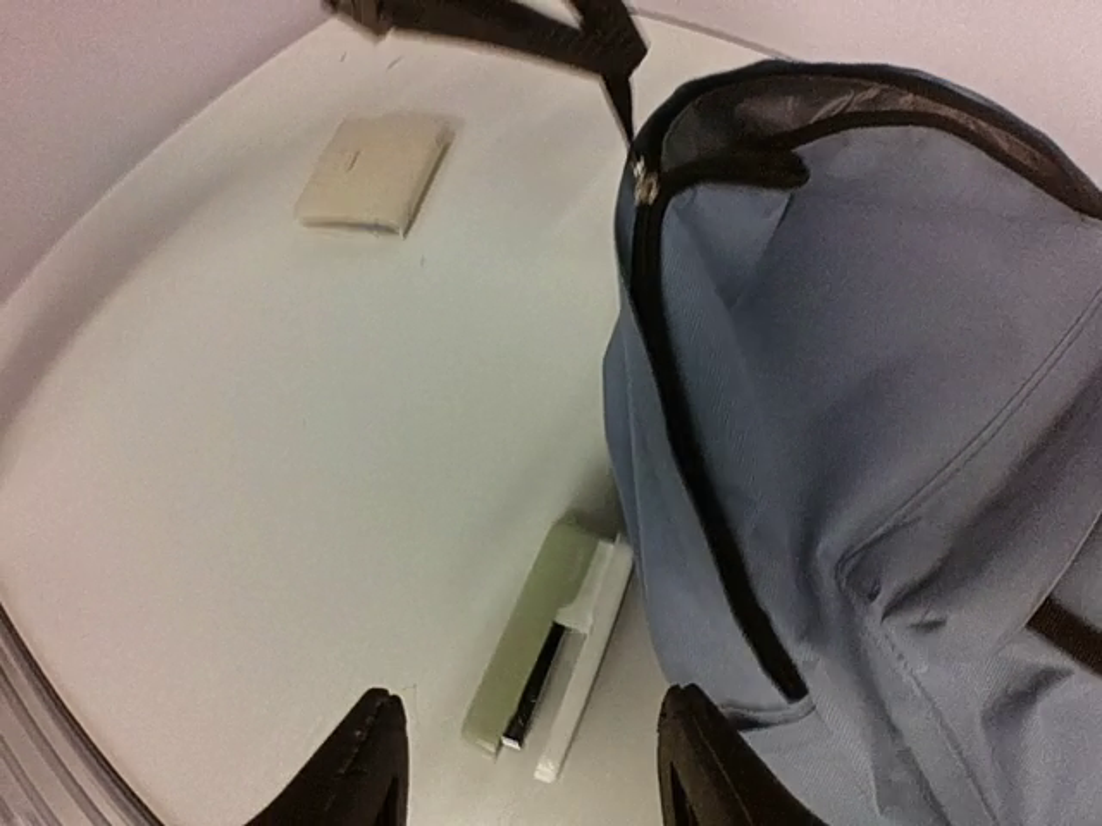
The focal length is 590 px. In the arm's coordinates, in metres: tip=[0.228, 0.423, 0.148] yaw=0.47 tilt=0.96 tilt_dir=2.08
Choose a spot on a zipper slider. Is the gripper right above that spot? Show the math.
Zipper slider: pixel (644, 179)
Spot straight below the gripper: (563, 711)
Gap right in the image ≈ 0.032 m
Gap up in the image ≈ 0.153 m
Image right, in the arm's axes = (cos(yaw), sin(yaw)) = (cos(0.47), sin(0.47)) = (0.892, 0.453)
Image up, in the arm's axes = (-sin(yaw), cos(yaw)) = (-0.453, 0.892)
Move = gap right * image right + gap up * image up = 0.032 * (0.892, 0.453) + 0.153 * (-0.453, 0.892) = (-0.041, 0.151) m
New position = tip + move = (0.228, 0.423) + (-0.041, 0.151) = (0.187, 0.574) m
Length of the move = sqrt((-0.041)^2 + 0.151^2) = 0.156 m
Lined up (within 0.02 m)? 0.156 >= 0.02, so no
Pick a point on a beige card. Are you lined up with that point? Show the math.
Beige card: pixel (376, 167)
Spot straight below the gripper: (563, 711)
Gap right in the image ≈ -0.115 m
Gap up in the image ≈ 0.313 m
Image right, in the arm's axes = (cos(yaw), sin(yaw)) = (cos(0.47), sin(0.47)) = (0.892, 0.453)
Image up, in the arm's axes = (-sin(yaw), cos(yaw)) = (-0.453, 0.892)
Move = gap right * image right + gap up * image up = -0.115 * (0.892, 0.453) + 0.313 * (-0.453, 0.892) = (-0.244, 0.227) m
New position = tip + move = (0.228, 0.423) + (-0.244, 0.227) = (-0.016, 0.650) m
Length of the move = sqrt((-0.244)^2 + 0.227^2) = 0.333 m
Lined up (within 0.02 m)? 0.333 >= 0.02, so no
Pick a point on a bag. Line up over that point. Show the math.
Bag: pixel (854, 357)
Spot straight below the gripper: (563, 711)
Gap right in the image ≈ 0.109 m
Gap up in the image ≈ 0.111 m
Image right, in the arm's axes = (cos(yaw), sin(yaw)) = (cos(0.47), sin(0.47)) = (0.892, 0.453)
Image up, in the arm's axes = (-sin(yaw), cos(yaw)) = (-0.453, 0.892)
Move = gap right * image right + gap up * image up = 0.109 * (0.892, 0.453) + 0.111 * (-0.453, 0.892) = (0.047, 0.148) m
New position = tip + move = (0.228, 0.423) + (0.047, 0.148) = (0.275, 0.571) m
Length of the move = sqrt(0.047^2 + 0.148^2) = 0.155 m
Lined up before the move (within 0.02 m)? 0.155 >= 0.02, so no
